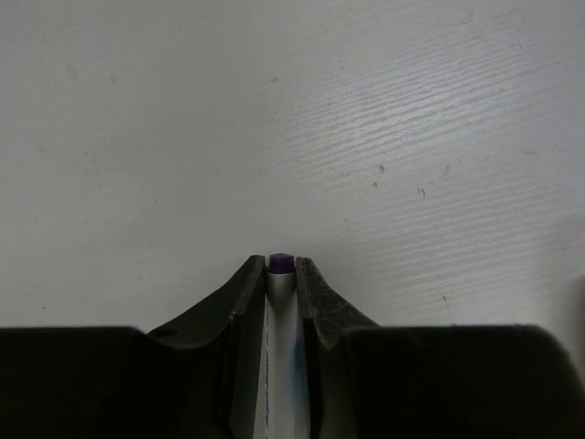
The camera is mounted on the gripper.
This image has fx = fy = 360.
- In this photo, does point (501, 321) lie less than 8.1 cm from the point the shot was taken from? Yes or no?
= no
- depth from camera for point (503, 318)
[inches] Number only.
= 5.5
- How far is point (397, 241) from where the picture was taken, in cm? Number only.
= 14.4
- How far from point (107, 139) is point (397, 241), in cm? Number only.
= 13.3
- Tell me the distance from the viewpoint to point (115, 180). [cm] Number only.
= 15.9
